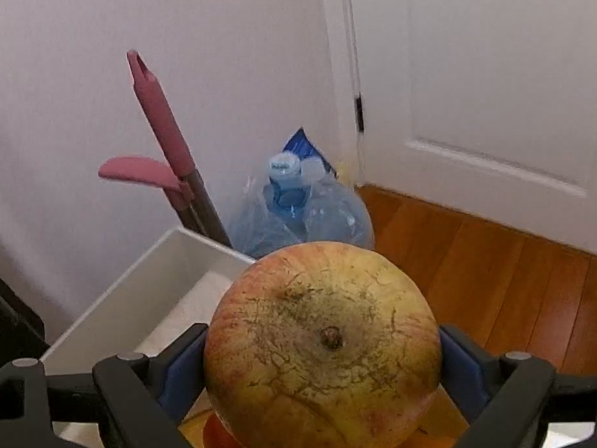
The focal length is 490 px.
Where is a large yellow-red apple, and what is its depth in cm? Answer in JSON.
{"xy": [324, 351], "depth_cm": 10.7}
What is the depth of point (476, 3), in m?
0.890
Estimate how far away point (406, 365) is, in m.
0.109
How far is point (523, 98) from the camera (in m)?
0.977
